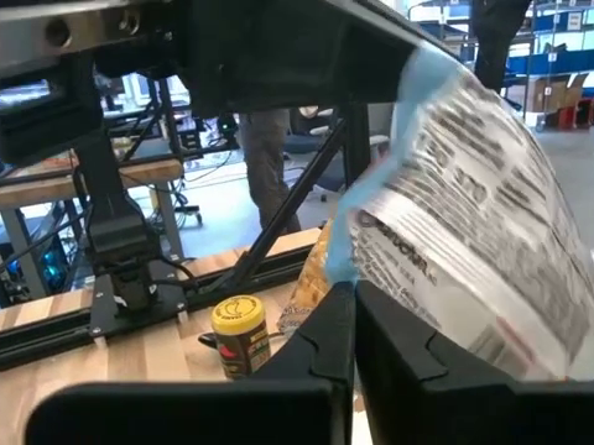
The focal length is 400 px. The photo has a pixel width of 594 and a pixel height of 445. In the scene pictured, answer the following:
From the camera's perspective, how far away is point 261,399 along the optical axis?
0.04 m

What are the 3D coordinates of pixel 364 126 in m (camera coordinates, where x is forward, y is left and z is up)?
(0.580, -0.099, 0.140)

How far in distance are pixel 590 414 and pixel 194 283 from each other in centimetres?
62.6

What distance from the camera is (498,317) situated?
118 mm

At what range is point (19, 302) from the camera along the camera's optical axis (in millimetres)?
2099

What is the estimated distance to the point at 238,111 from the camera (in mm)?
141

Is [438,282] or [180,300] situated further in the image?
[180,300]

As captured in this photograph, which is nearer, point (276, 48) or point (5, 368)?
point (276, 48)

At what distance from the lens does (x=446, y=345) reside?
0.07m

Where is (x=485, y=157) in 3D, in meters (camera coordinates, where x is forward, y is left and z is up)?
(0.123, -0.060, 0.021)

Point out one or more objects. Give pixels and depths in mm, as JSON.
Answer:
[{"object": "printed bag", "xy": [479, 236], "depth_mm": 120}]

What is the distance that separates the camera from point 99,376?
19.05 inches

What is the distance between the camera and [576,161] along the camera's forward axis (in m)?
3.83

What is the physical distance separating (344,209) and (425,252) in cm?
2.7

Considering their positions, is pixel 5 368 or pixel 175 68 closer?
pixel 175 68

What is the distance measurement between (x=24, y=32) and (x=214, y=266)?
0.65 m

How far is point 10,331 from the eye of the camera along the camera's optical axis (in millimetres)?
576

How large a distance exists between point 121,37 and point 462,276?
0.12 meters
